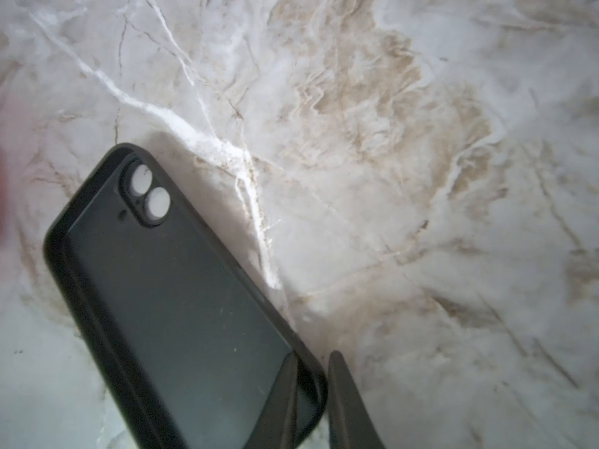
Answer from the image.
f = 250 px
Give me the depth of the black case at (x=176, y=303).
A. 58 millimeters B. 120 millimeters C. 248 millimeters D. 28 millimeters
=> B
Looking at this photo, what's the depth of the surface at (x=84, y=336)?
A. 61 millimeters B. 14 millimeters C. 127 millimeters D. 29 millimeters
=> C
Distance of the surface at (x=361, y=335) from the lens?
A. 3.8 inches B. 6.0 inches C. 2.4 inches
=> A
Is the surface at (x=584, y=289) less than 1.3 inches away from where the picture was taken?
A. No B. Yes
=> A
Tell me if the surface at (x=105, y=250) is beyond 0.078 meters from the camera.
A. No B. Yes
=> B
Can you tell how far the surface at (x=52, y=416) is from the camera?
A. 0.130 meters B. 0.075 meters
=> A
